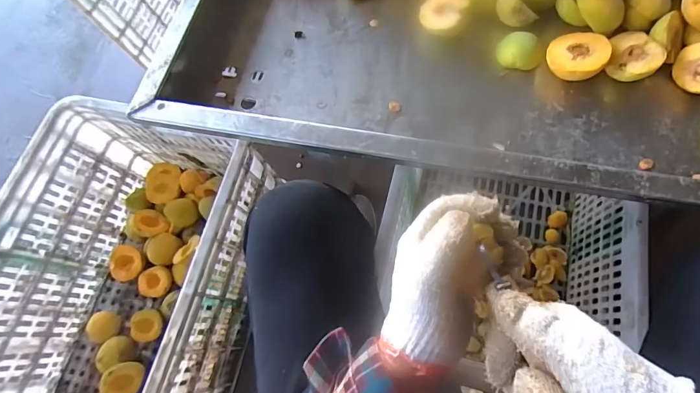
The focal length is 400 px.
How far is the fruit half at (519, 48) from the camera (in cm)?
50.2
